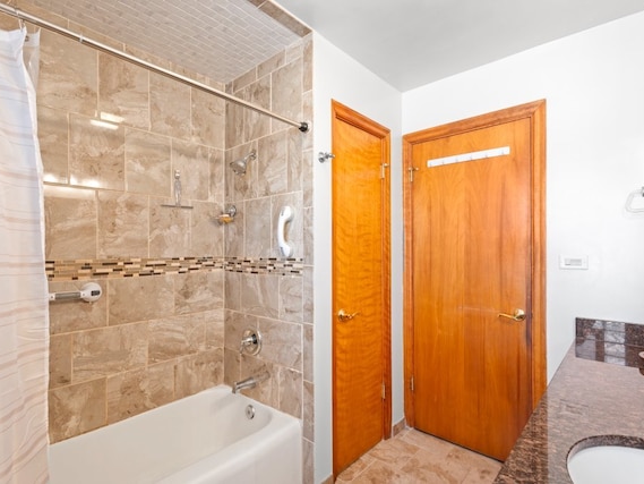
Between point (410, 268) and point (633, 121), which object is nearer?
point (633, 121)

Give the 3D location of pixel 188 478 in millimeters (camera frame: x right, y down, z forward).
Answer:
(-498, 879, 1202)

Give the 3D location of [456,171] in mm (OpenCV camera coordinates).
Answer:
(903, -473, 2259)

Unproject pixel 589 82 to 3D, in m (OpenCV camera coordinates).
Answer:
(1.41, -0.85, 1.81)

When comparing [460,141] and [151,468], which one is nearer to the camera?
[151,468]

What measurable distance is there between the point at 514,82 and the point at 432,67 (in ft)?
1.61

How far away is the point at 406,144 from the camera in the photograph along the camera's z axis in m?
2.49

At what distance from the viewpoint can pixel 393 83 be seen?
238 cm

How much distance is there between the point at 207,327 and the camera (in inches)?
84.6

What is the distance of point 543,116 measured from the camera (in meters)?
1.93

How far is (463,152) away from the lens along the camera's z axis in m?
2.23

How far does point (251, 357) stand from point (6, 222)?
1.49 m

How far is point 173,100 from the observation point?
6.47 ft

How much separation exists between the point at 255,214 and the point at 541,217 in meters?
1.67

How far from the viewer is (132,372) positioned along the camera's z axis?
179 cm

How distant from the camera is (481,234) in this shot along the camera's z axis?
2155mm

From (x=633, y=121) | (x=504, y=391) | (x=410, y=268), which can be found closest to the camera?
(x=633, y=121)

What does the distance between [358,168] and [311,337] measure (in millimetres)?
1086

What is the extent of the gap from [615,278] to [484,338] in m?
0.74

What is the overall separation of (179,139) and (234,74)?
59 centimetres

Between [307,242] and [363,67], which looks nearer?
[307,242]

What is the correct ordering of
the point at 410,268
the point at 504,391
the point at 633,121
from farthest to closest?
the point at 410,268
the point at 504,391
the point at 633,121

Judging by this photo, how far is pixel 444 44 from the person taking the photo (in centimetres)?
194
